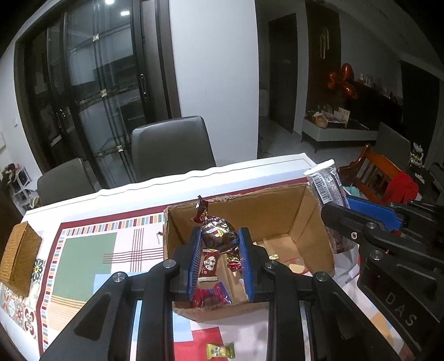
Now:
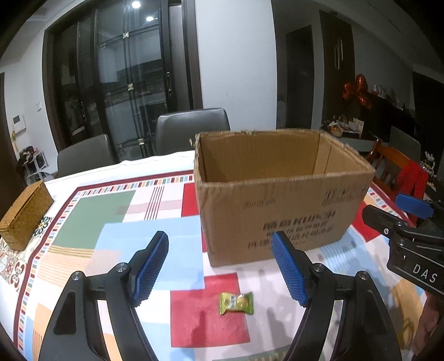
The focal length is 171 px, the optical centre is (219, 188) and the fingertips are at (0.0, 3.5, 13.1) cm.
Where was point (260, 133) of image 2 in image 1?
[236, 198]
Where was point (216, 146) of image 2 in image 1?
[188, 215]
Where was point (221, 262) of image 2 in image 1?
[204, 317]
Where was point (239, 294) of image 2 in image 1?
[222, 345]
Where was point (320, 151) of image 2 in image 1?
[301, 211]
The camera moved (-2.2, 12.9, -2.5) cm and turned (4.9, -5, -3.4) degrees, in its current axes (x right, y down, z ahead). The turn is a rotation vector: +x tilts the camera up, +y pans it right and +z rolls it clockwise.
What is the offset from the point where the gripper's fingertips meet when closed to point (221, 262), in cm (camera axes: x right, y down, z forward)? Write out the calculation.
Same point in image 1: (204, 317)
Lens distortion: too large to triangulate
Depth by eye: about 22.3 cm
Right of the camera: about 0.2 cm
Down from the camera: about 10.3 cm
From the fingertips = (right, down, depth) - fingertips = (0.2, 10.3, 22.3) - (0.0, 3.5, 13.1) = (0.2, 6.8, 9.2) cm
Would the fingertips close on that exact spot? no
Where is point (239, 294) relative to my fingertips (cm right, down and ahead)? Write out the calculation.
Same point in image 1: (222, 345)
Lens distortion: too large to triangulate
Depth by eye: about 19.5 cm
Right of the camera: about 2.6 cm
Down from the camera: about 14.0 cm
From the fingertips = (right, down, depth) - fingertips = (2.6, 14.0, 19.5) - (0.0, 3.5, 13.1) = (2.6, 10.5, 6.4) cm
Would the fingertips close on that exact spot? no
